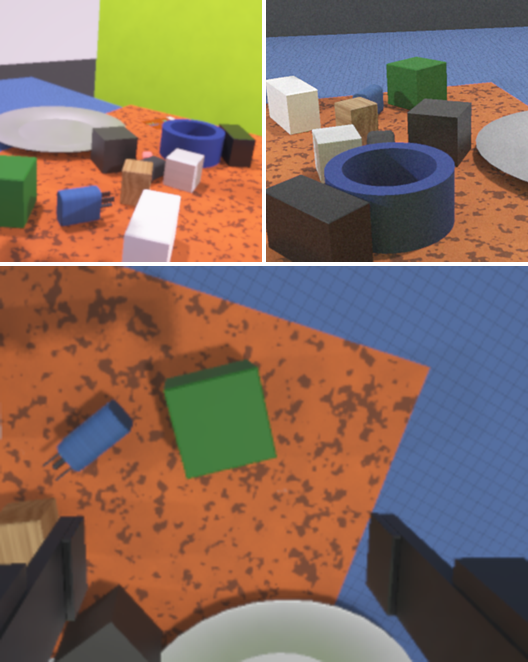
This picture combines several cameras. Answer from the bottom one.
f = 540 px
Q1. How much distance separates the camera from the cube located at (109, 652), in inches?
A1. approximately 14 inches

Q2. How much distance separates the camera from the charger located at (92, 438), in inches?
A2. approximately 13 inches

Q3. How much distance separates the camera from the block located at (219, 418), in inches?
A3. approximately 13 inches

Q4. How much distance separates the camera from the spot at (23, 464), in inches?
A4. approximately 15 inches

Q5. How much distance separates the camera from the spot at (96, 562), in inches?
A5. approximately 16 inches

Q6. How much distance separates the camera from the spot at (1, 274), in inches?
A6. approximately 13 inches

